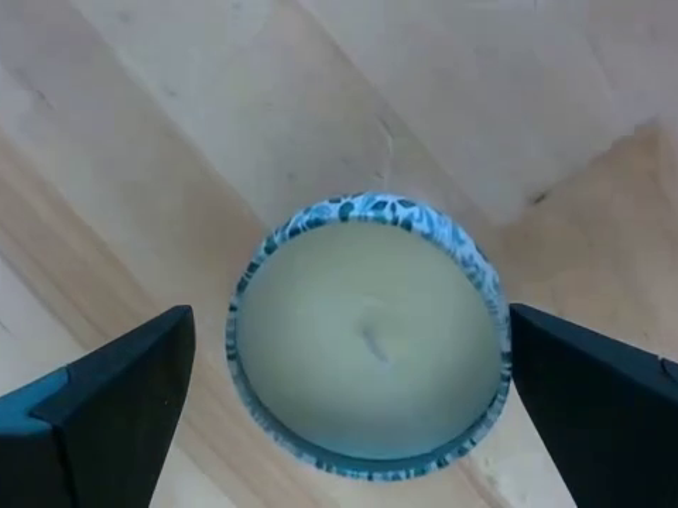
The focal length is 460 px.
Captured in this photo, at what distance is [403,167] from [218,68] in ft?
0.180

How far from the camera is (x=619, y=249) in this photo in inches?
4.45

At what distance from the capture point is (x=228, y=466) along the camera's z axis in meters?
0.144

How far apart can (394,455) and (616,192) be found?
7.9cm

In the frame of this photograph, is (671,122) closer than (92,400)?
No

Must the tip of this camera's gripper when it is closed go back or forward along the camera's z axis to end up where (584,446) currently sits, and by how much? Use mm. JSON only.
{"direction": "back", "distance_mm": 27}

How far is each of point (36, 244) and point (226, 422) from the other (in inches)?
3.27

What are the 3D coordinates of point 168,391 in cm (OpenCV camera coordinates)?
(-3.3, 2.7, 8.8)

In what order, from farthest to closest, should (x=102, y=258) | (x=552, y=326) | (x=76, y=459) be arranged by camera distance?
(x=102, y=258) > (x=552, y=326) > (x=76, y=459)

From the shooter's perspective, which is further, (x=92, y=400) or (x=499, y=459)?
(x=499, y=459)

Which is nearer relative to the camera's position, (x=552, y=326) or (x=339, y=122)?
(x=552, y=326)

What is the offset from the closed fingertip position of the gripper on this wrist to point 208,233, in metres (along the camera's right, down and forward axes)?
(-0.042, -0.025, 0.020)

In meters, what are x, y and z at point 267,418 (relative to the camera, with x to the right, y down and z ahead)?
(-0.016, 0.037, 0.102)

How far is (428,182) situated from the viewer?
11.6 cm

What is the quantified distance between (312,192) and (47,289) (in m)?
0.095

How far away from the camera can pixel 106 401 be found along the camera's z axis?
6.6 cm

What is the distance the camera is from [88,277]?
0.458 ft

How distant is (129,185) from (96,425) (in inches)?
3.34

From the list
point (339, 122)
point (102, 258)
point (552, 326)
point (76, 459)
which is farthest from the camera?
point (102, 258)

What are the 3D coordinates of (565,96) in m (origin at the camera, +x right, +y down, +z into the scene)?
(0.051, -0.036, 0.107)

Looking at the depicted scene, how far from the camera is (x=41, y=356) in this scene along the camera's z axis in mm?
150

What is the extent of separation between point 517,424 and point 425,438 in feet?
0.126

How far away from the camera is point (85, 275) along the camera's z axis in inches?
5.51

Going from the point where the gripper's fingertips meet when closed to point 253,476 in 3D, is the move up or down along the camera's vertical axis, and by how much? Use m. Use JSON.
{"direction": "down", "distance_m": 0.050}

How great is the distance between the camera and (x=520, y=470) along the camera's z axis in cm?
12.6

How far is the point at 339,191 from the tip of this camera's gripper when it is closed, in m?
0.038

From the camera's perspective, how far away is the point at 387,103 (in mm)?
114
